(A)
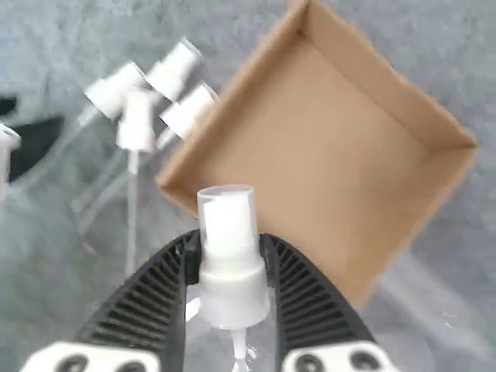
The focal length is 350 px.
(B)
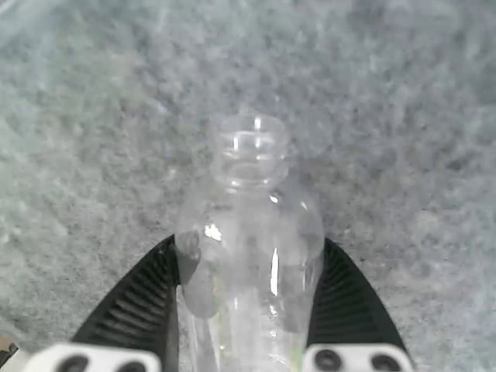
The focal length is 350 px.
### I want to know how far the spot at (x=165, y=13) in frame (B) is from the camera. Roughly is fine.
96 mm

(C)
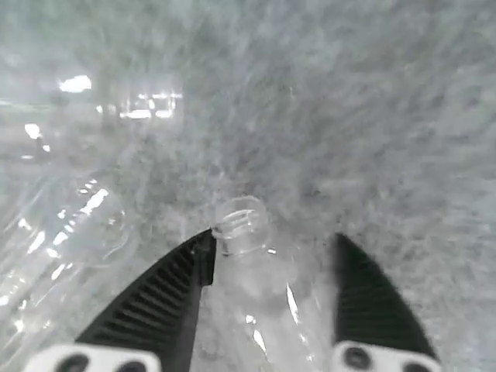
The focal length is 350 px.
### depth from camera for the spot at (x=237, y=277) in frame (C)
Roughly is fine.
147 mm

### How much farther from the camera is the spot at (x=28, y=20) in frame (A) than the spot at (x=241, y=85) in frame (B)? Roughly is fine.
165 mm

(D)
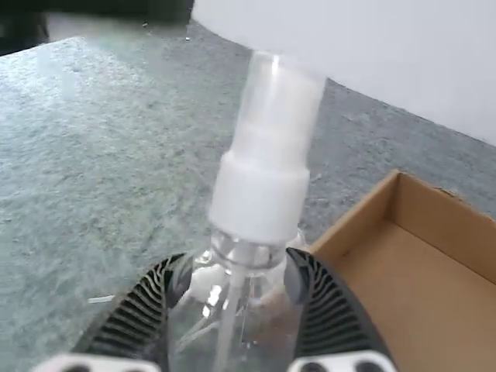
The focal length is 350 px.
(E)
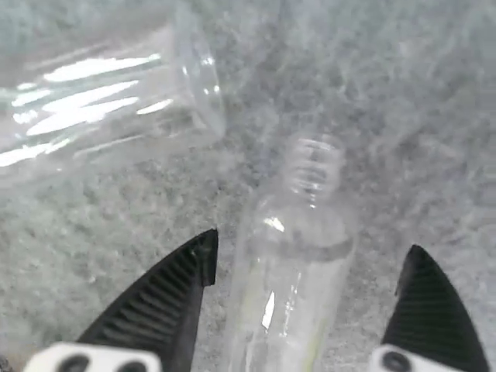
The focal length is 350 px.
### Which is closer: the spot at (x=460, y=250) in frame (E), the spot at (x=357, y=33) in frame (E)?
the spot at (x=357, y=33) in frame (E)

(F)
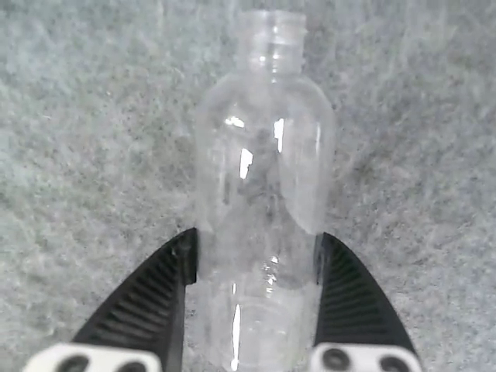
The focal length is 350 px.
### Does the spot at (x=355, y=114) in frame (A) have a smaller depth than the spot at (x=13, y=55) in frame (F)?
no

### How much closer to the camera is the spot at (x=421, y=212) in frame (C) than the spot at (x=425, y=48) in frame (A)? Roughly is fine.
142 mm

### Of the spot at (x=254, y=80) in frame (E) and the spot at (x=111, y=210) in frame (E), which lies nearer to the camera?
the spot at (x=254, y=80) in frame (E)

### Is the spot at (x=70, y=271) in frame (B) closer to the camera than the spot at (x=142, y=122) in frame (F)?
no

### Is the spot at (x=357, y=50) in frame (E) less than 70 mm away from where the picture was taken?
no

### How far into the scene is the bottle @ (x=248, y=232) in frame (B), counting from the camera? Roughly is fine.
118 mm

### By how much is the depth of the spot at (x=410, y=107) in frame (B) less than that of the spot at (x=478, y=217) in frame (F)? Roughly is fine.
35 mm

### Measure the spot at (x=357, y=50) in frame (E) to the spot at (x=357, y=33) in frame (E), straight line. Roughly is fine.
5 mm

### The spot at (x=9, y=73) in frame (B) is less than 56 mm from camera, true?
no

